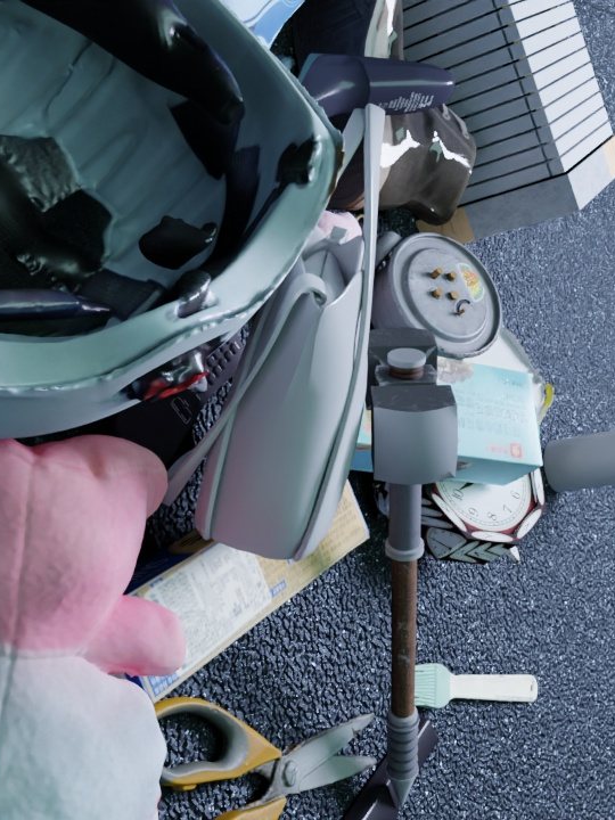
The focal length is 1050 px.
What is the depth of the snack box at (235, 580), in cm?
59.0
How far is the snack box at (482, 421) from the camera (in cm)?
73.1
